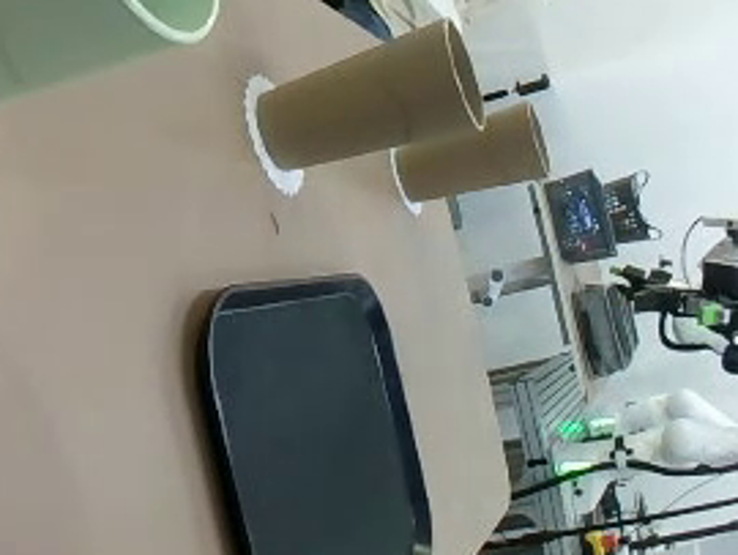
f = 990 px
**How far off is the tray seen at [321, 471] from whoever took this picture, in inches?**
27.2

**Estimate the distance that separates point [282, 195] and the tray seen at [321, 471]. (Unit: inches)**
8.3

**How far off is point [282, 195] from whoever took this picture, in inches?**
29.6

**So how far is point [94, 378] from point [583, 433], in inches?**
95.4

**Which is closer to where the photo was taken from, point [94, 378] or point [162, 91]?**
point [94, 378]

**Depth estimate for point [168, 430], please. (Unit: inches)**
20.4

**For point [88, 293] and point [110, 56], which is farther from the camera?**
point [88, 293]

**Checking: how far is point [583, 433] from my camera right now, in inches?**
107.8

